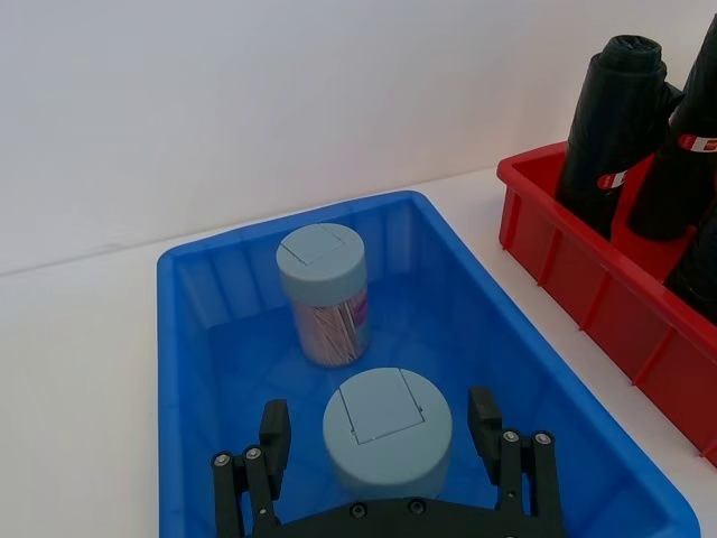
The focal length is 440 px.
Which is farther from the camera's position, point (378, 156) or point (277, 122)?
point (378, 156)

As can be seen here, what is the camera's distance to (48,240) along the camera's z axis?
360 millimetres

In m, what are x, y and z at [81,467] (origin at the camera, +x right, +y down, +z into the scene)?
(-0.158, 0.116, 0.247)

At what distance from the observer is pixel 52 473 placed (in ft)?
0.80

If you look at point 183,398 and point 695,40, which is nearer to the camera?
point 183,398

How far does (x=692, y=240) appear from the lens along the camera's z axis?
22.1cm

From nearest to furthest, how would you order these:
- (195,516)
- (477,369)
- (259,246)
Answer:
1. (195,516)
2. (477,369)
3. (259,246)

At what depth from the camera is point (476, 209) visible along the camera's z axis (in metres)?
0.41

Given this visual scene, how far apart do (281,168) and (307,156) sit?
0.99 inches

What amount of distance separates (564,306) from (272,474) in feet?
0.79

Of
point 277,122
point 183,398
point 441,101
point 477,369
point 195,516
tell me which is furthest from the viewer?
point 441,101

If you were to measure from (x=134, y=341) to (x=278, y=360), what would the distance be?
0.11 metres

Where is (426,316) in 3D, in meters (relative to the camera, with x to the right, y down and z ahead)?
(0.046, 0.037, 0.309)

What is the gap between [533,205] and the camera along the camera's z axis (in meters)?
0.30

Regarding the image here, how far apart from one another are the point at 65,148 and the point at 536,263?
35.8cm

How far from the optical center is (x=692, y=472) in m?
0.23

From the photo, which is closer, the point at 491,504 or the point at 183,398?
the point at 183,398

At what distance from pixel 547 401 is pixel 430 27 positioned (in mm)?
297

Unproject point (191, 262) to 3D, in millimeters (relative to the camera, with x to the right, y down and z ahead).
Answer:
(-104, 0, 269)

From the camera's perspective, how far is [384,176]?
1.414ft

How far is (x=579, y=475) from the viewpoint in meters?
0.19

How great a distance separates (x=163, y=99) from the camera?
322 mm

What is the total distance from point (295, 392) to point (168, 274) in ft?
0.34
